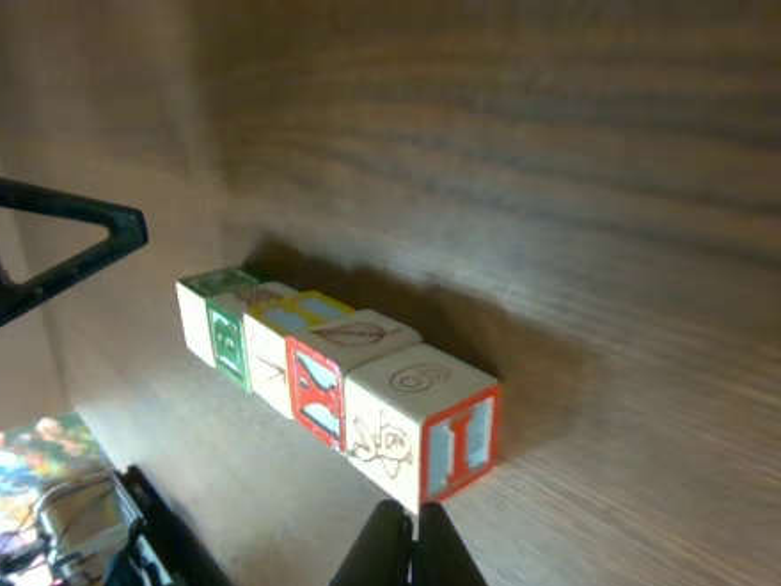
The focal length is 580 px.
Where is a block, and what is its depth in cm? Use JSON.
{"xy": [421, 398], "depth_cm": 14.4}
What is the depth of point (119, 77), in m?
0.319
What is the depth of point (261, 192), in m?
0.228
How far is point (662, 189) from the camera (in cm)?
10.9
